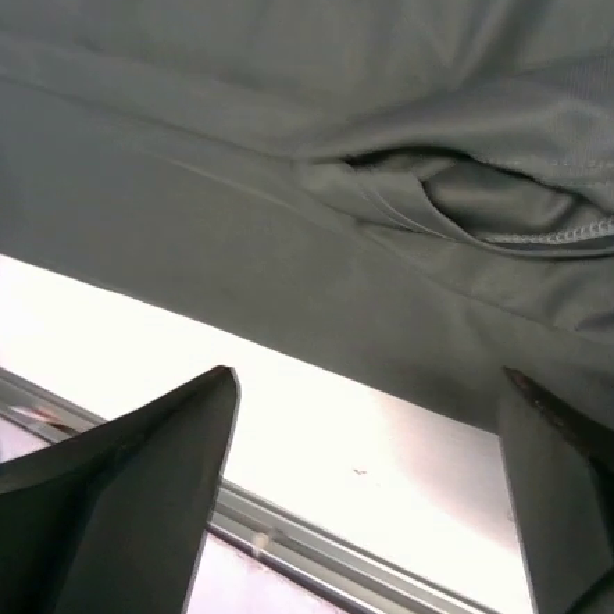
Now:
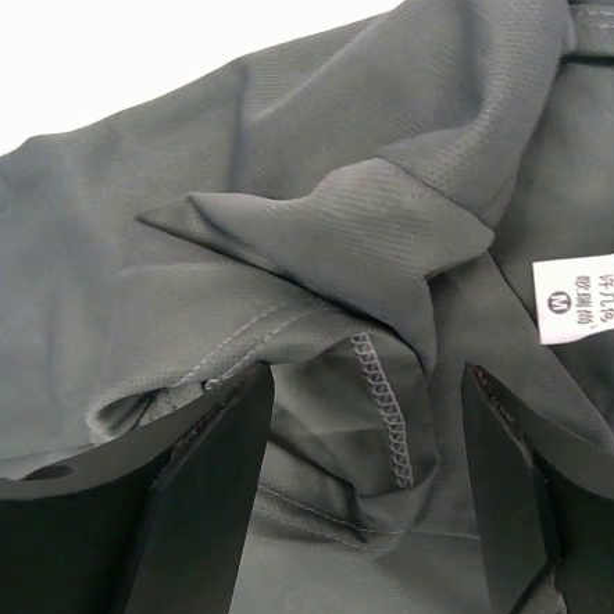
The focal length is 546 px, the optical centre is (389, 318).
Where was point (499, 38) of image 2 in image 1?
out of view
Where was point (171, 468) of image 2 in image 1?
on the gripper
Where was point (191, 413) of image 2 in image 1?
on the gripper
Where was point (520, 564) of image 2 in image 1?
on the gripper
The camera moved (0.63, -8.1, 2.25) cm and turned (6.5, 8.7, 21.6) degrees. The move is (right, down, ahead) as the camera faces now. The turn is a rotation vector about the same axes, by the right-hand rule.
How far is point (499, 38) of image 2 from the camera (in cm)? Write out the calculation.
Match in image 1: out of view, so can't triangulate
Depth ≈ 10.9 cm
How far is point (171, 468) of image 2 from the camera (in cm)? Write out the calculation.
Match in image 1: it moves with the camera, so can't triangulate
Depth ≈ 8.1 cm
